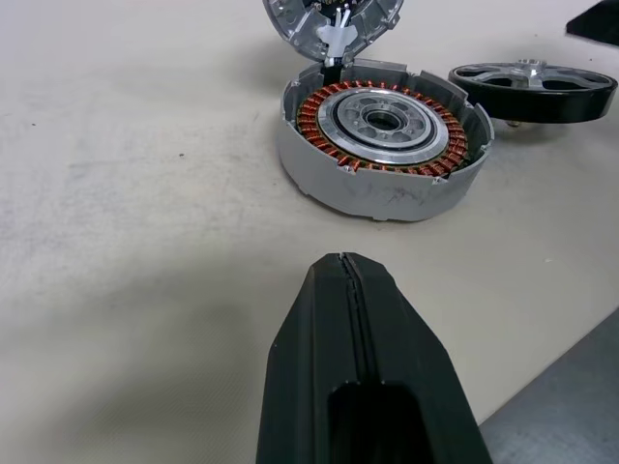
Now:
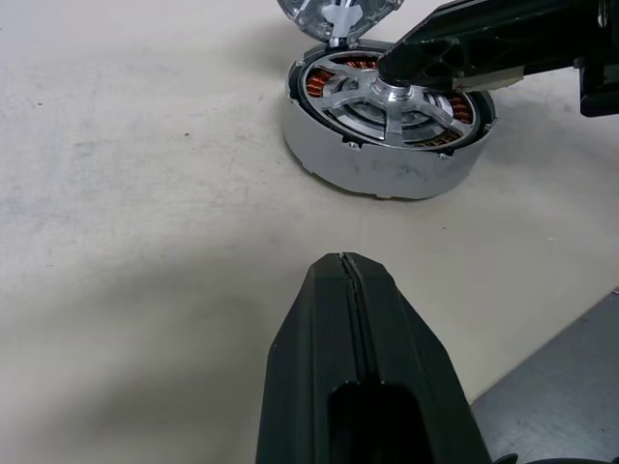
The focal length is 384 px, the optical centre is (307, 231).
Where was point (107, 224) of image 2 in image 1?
[100, 249]
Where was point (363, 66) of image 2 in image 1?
[358, 85]
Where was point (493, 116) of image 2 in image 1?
[489, 137]
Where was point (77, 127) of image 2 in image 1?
[71, 147]
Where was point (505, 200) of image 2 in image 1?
[501, 220]
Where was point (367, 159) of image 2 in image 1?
[362, 182]
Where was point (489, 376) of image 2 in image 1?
[488, 405]
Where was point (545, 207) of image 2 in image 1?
[541, 227]
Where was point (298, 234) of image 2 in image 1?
[293, 258]
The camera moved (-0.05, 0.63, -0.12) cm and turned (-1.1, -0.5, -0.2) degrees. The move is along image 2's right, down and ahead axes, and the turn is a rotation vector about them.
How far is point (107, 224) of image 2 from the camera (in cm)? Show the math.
In image 1: (100, 249)
Lens distortion: small
Without the rotation = (100, 249) rotated by (1.1, 0.5, 0.2) degrees = (104, 241)
Shift in y = 241 - 224 = 17 px
Pixels from centre = 241 - 231 = 10 px
Depth = (focal length * move down - pixels from centre * move ahead) / shift = (384 * 0.63 - 10 * (-0.12)) / 17 = (241.92 - (-1.2)) / 17 = 243.12 / 17 = 14.3 cm
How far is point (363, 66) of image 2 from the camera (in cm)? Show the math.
In image 1: (358, 85)
Lens distortion: small
Without the rotation = (358, 85) rotated by (1.1, 0.5, 0.2) degrees = (362, 77)
Shift in y = 77 - 66 = 11 px
Pixels from centre = 77 - 231 = -154 px
Depth = (focal length * move down - pixels from centre * move ahead) / shift = (384 * 0.63 - (-154) * (-0.12)) / 11 = (241.92 - 18.48) / 11 = 223.44 / 11 = 20.3 cm
